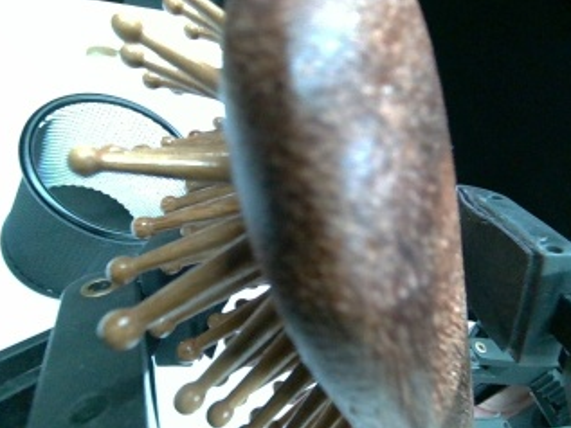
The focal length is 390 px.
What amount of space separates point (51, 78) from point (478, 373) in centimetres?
36.3

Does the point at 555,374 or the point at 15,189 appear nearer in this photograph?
the point at 555,374

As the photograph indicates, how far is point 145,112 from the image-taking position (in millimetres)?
237

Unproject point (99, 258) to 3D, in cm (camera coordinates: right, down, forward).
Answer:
(-9.7, 2.3, 21.5)

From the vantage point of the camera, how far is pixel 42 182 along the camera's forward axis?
0.182 metres

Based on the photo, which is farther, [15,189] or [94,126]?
[15,189]

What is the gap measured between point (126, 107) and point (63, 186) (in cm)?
8.9

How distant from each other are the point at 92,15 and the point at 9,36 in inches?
3.77

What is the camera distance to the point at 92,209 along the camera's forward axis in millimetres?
287

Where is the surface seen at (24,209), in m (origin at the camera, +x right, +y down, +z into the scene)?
(-0.131, -0.002, 0.208)

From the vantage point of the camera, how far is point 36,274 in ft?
0.792

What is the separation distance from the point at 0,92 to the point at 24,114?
2.1 centimetres

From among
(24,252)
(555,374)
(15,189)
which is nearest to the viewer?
(555,374)

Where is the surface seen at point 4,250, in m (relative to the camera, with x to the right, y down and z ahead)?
(-0.167, 0.022, 0.247)

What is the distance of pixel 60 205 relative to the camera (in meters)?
0.182

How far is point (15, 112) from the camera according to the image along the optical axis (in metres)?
0.296

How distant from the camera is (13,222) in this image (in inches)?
9.07

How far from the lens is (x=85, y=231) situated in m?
0.187

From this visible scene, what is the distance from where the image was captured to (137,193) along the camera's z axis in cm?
31.5

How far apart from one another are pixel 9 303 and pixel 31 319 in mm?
15

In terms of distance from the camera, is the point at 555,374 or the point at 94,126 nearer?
the point at 555,374

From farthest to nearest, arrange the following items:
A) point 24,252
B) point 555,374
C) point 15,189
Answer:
point 15,189
point 24,252
point 555,374

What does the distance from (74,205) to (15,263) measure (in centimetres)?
5.2
